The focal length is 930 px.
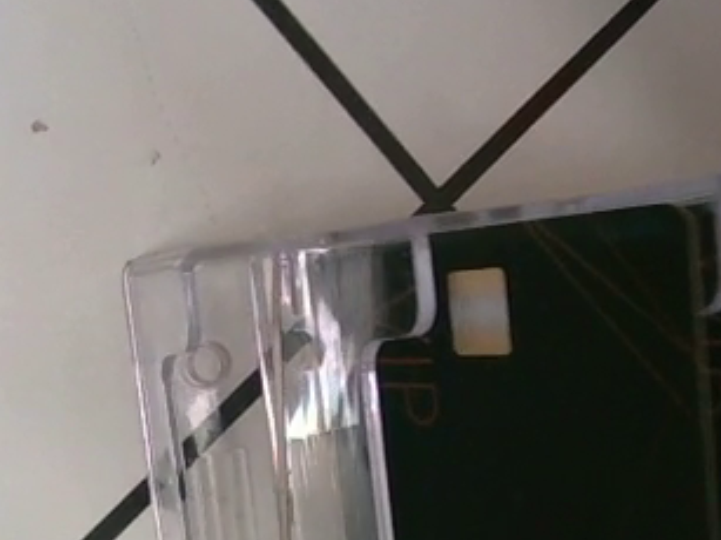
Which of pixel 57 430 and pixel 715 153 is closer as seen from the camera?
pixel 57 430

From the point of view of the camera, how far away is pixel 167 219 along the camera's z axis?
0.15m

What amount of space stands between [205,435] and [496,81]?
3.26 inches

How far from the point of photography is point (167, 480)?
15.3 cm

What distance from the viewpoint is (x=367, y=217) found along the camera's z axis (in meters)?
0.17

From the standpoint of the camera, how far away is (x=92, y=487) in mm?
149

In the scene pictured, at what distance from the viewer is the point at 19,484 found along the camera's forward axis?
0.14m

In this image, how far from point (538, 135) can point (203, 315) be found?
0.233ft

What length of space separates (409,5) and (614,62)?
0.04 m

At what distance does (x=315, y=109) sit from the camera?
164mm

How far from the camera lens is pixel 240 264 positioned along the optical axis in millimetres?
158

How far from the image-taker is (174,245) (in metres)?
0.15

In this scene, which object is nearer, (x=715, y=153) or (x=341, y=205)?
(x=341, y=205)

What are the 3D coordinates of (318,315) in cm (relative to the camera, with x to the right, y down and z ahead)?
(-0.8, 0.8, 16.0)

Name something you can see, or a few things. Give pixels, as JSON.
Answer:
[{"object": "clear slotted tray", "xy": [217, 470]}]

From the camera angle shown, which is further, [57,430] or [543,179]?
[543,179]

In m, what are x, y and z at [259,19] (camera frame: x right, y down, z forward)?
(-0.017, -0.042, 0.161)
